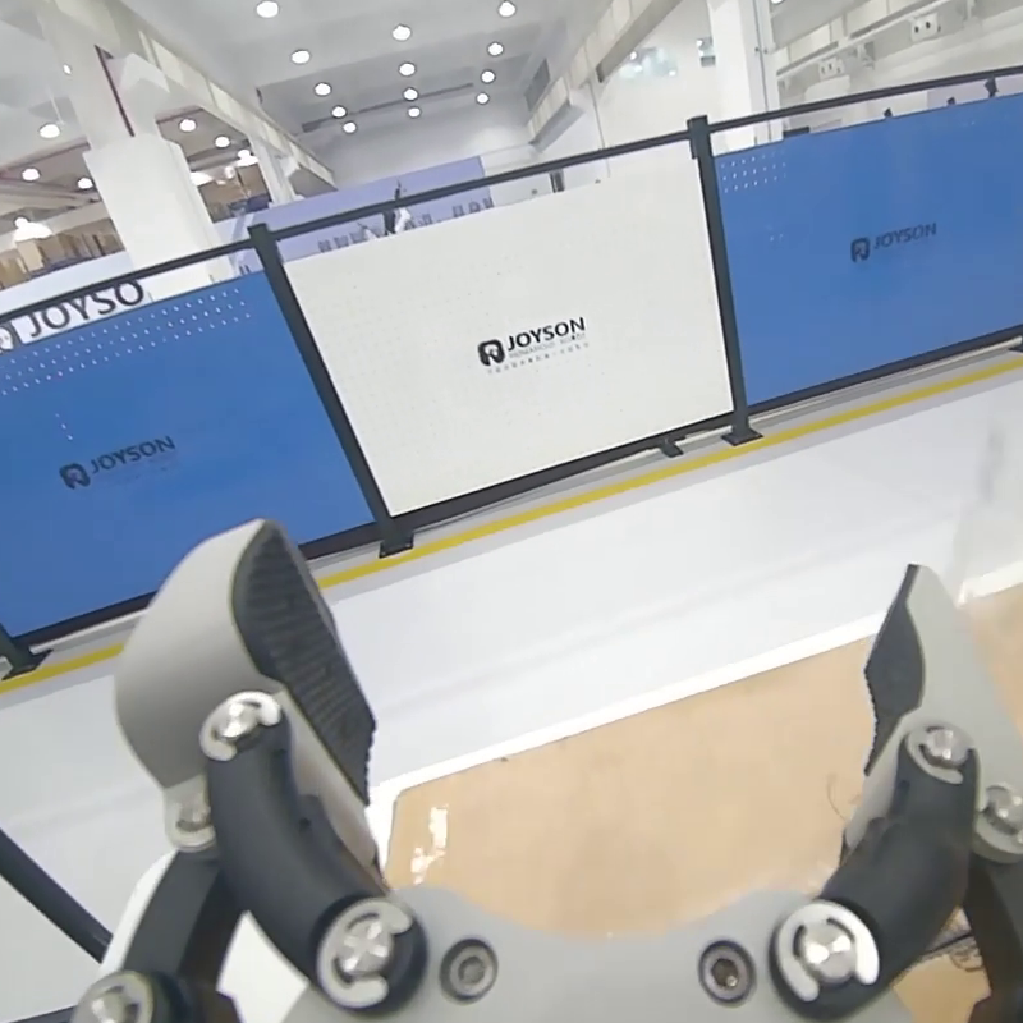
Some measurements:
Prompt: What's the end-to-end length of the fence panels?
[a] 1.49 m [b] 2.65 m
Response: a

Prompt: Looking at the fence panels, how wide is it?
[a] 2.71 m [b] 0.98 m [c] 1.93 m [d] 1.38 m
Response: b

